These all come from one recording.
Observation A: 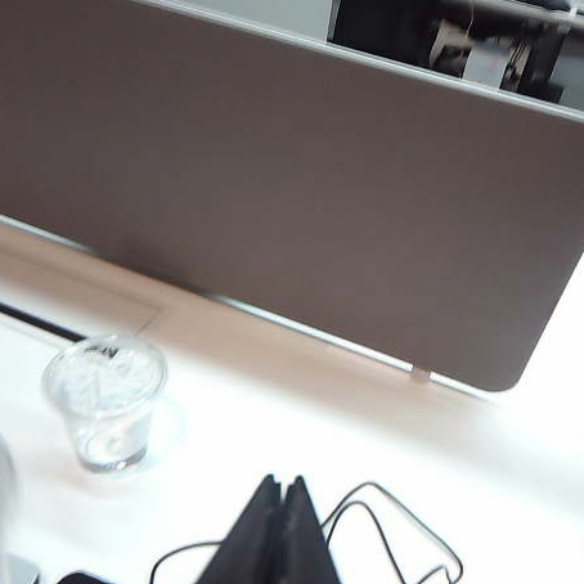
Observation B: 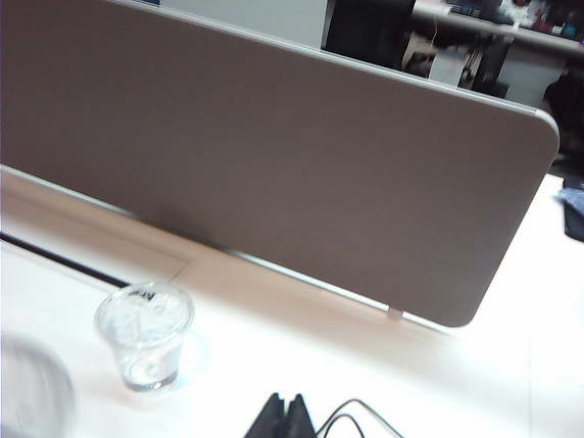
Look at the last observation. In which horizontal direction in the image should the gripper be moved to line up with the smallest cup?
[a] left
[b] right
a

